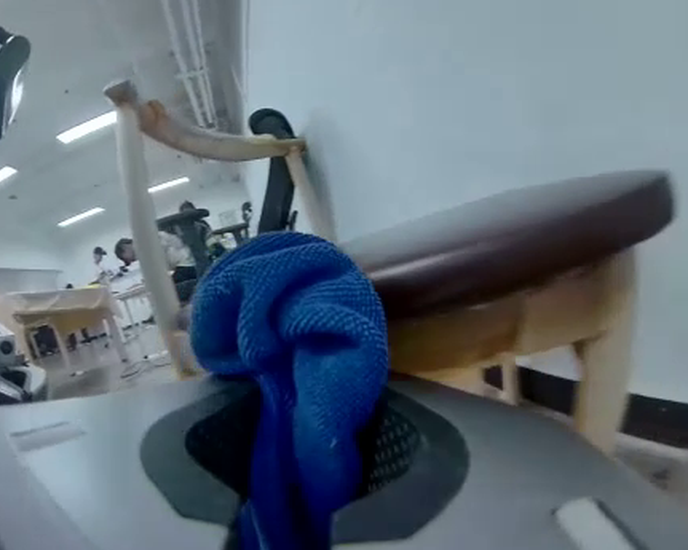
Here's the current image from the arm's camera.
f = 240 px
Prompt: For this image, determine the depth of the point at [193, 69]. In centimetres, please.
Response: 171.0 cm

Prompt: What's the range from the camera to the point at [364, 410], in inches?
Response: 2.9 in

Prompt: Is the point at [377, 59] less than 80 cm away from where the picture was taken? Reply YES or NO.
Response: YES

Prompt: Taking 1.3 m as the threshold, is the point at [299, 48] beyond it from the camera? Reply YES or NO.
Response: NO

